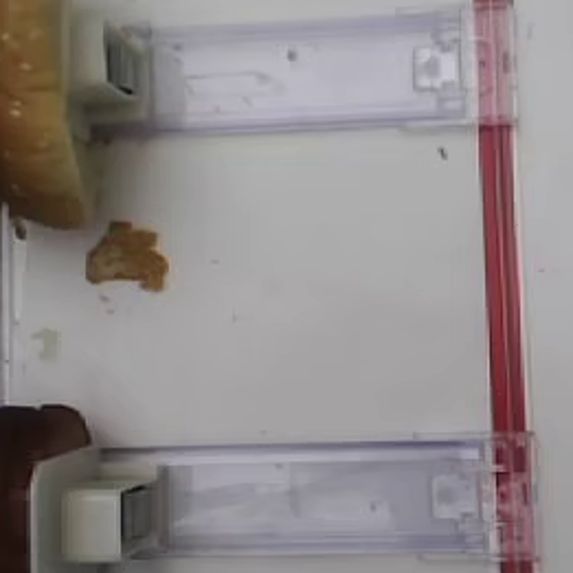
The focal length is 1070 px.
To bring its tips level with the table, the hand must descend 215 millimetres.
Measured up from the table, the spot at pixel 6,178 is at 63 millimetres.
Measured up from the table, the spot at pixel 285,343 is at 0 millimetres.
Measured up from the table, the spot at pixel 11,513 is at 57 millimetres.
